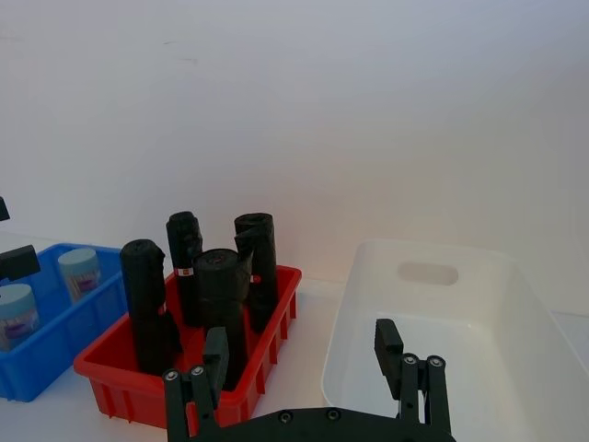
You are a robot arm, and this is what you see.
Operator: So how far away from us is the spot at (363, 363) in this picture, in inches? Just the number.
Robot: 17.2
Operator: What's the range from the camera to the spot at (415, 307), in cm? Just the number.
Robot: 50.9
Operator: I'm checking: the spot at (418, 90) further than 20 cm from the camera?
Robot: yes
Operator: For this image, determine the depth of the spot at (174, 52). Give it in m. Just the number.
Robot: 0.547
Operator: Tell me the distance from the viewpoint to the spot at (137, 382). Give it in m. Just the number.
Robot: 0.330
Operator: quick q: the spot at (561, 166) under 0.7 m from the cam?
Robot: yes
